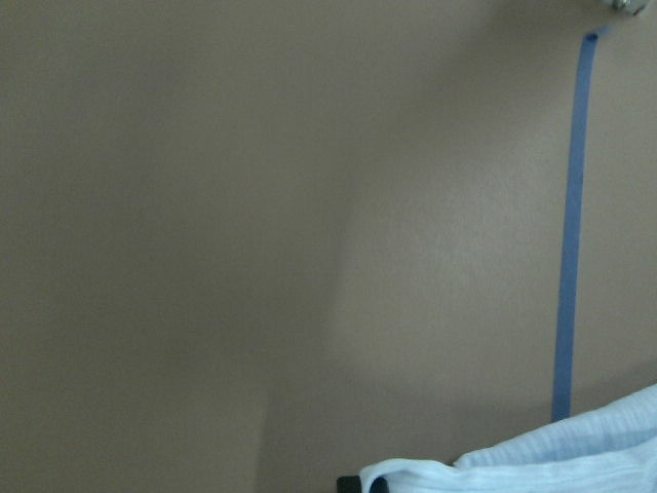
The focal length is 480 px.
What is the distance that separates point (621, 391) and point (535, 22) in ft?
0.766

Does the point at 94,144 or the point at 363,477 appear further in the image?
the point at 94,144

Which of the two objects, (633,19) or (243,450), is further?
(633,19)

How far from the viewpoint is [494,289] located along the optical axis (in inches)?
9.87

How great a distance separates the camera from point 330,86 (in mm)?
268

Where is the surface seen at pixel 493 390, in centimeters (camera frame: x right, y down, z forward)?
(8.0, 6.9, 23.3)

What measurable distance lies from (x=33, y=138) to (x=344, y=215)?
0.155 meters

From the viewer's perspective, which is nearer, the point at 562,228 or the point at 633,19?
the point at 562,228

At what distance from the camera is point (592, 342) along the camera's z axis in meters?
0.253

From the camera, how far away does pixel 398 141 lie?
0.266 meters

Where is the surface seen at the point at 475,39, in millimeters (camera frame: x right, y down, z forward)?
(92, -131, 299)

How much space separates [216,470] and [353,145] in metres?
0.172

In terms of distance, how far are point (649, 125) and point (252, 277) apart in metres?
0.271

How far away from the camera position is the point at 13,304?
8.08 inches

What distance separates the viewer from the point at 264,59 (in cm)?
26.6

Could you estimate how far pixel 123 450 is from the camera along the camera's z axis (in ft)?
0.645

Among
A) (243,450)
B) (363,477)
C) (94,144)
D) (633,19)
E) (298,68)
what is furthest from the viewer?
(633,19)

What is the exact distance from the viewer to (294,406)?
21.3 cm

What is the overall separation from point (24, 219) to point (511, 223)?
0.244 meters

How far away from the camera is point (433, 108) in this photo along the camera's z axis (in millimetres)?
277

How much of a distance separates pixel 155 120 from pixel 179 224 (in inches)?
2.26

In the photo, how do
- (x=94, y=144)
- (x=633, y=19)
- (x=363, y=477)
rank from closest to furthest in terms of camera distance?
1. (x=363, y=477)
2. (x=94, y=144)
3. (x=633, y=19)

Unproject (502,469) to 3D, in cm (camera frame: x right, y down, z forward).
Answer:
(7.6, 9.7, 21.0)
